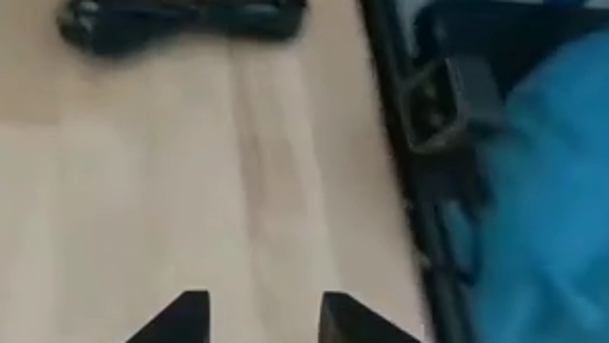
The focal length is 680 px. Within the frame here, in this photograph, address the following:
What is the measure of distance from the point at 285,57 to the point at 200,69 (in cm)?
5.8

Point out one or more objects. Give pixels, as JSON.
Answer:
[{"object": "black cable", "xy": [181, 13]}]

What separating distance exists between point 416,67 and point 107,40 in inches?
7.97

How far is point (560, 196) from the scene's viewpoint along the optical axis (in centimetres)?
60.6

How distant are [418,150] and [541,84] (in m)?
0.34

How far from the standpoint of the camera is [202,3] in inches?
15.27

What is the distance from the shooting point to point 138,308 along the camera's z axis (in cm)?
31.0

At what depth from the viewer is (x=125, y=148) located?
34.7cm

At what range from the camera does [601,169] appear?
2.042 ft

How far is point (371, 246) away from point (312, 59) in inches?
4.98

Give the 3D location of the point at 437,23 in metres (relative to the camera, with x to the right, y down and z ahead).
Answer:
(0.151, -0.172, 0.833)

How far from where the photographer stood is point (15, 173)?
315mm

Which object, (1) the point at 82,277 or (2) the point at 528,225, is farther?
(2) the point at 528,225

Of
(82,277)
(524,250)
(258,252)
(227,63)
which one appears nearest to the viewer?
(82,277)

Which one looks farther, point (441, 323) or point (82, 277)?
point (441, 323)

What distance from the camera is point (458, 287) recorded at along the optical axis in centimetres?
39.3

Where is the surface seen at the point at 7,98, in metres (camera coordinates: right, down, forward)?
(-0.154, -0.038, 0.332)

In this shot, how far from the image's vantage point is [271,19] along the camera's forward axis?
41.0 centimetres
